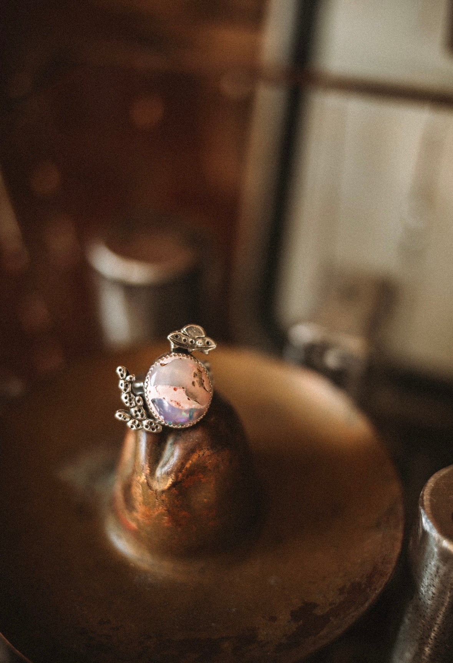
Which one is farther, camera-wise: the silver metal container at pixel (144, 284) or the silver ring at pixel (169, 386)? The silver metal container lies farther out.
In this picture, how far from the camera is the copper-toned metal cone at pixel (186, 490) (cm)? 20.3 cm, roughly.
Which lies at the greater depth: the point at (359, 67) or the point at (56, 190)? Probably the point at (56, 190).
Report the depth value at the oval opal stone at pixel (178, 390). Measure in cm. About 19.8 cm.
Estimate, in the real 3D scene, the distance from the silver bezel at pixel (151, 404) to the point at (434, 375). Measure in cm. Somewhere around 25.8 cm.
